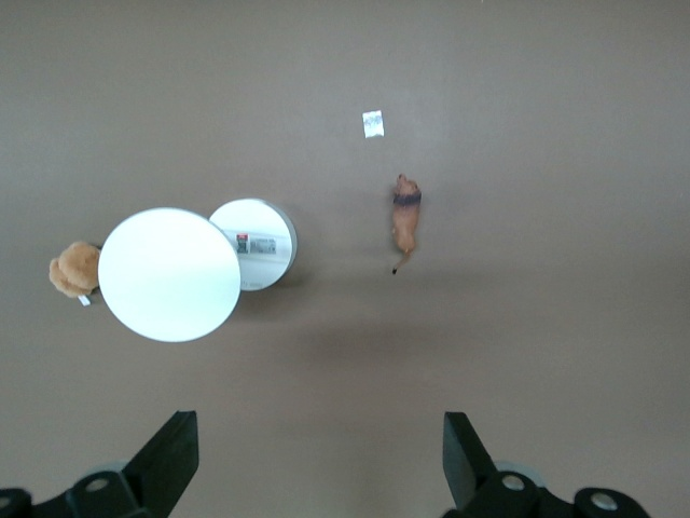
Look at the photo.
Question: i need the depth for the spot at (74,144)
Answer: 0.559 metres

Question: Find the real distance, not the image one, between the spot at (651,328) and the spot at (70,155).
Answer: 0.819 metres

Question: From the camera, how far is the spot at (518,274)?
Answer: 0.555 metres

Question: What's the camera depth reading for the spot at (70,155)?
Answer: 0.562 metres

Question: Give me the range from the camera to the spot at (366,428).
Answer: 0.606 metres

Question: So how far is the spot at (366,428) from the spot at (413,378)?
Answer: 0.104 metres

